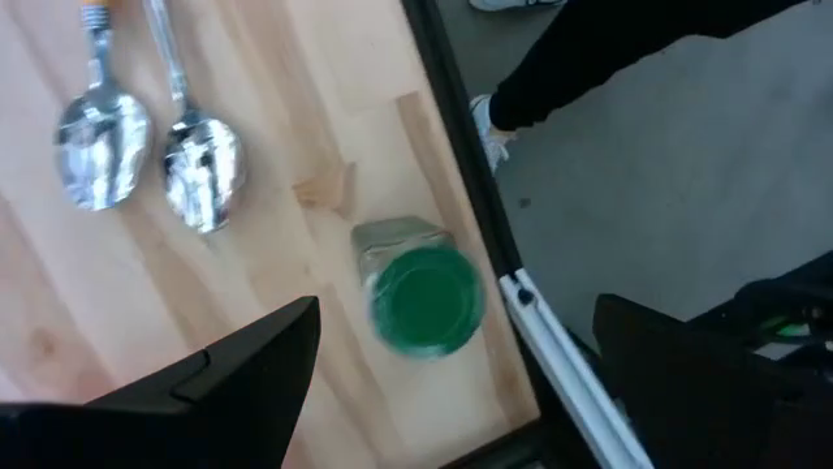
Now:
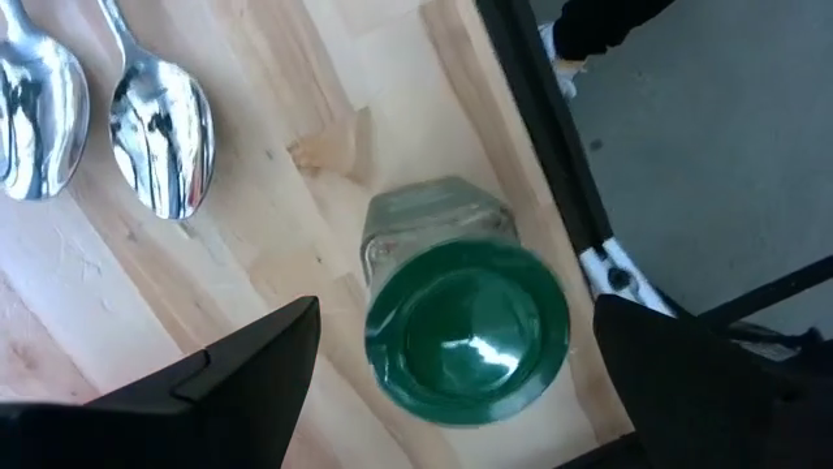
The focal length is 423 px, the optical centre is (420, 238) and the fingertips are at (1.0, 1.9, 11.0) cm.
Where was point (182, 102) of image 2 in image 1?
[224, 147]
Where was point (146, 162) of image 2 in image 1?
[191, 188]
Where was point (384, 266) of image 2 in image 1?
[372, 266]
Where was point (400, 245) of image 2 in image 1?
[383, 253]
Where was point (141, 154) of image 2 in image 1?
[187, 182]
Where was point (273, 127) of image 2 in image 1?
[283, 171]
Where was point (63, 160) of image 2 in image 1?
[125, 182]
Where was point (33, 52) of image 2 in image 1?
[115, 104]
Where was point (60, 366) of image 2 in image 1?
[76, 351]
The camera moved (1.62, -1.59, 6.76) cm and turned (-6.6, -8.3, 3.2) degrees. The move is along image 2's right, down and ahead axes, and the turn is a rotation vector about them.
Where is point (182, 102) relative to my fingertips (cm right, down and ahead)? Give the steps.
In image 1: (224, 147)
Lens distortion: small
Without the rotation = (224, 147) rotated by (6.6, 8.3, -3.2) degrees = (284, 110)
Disparity in x = 284 - 182 = 102 px
Pixels from centre = 284 - 420 = -136 px
Depth = (focal length · move right - pixels from centre · move ahead) / disparity = (423 · 1.62 - (-136) · 6.76) / 102 = (685.26 - (-919.36)) / 102 = 1604.62 / 102 = 15.7 cm
Right of the camera = (x - centre x) · depth / focal length = (182 - 420) · 15.7 / 423 = -8.8 cm
Down from the camera = (y - centre y) · depth / focal length = (102 - 238) · 15.7 / 423 = -5.0 cm
Offset = (right, down, depth) - fingertips = (-8.8, -5.0, 15.7) - (1.0, 1.9, 11.0) = (-9.8, -6.9, 4.7) cm
Is that point where the fingertips would close? no
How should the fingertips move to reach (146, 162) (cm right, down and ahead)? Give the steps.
In image 1: (191, 188)
Lens distortion: small
Without the rotation = (191, 188) rotated by (6.6, 8.3, -3.2) degrees = (258, 153)
Disparity in x = 258 - 146 = 112 px
Pixels from centre = 258 - 420 = -162 px
Depth = (focal length · move right - pixels from centre · move ahead) / disparity = (423 · 1.62 - (-162) · 6.76) / 112 = (685.26 - (-1095.12)) / 112 = 1780.38 / 112 = 15.9 cm
Right of the camera = (x - centre x) · depth / focal length = (146 - 420) · 15.9 / 423 = -10.3 cm
Down from the camera = (y - centre y) · depth / focal length = (162 - 238) · 15.9 / 423 = -2.9 cm
Offset = (right, down, depth) - fingertips = (-10.3, -2.9, 15.9) - (1.0, 1.9, 11.0) = (-11.3, -4.8, 4.9) cm
Is that point where the fingertips would close? no
